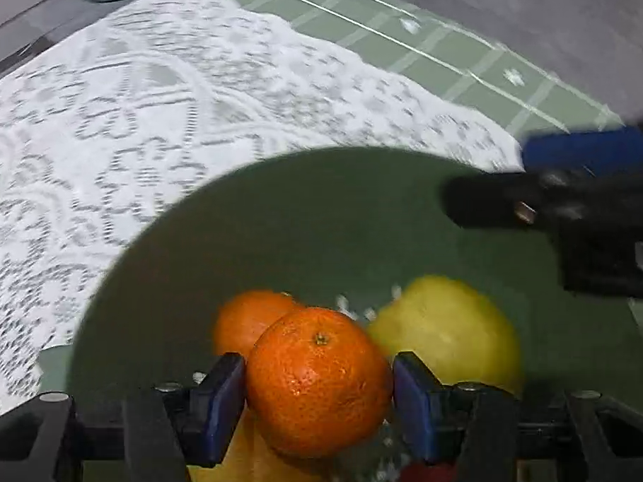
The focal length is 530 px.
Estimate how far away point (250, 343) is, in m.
0.18
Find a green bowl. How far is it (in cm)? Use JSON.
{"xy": [252, 220], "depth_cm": 21.4}
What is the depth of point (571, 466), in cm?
7.9
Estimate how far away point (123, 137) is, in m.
0.33
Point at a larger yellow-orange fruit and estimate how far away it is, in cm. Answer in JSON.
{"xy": [266, 471], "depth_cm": 15.8}
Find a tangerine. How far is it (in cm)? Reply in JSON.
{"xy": [319, 381], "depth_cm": 13.7}
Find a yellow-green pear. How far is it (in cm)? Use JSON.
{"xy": [453, 326], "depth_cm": 18.7}
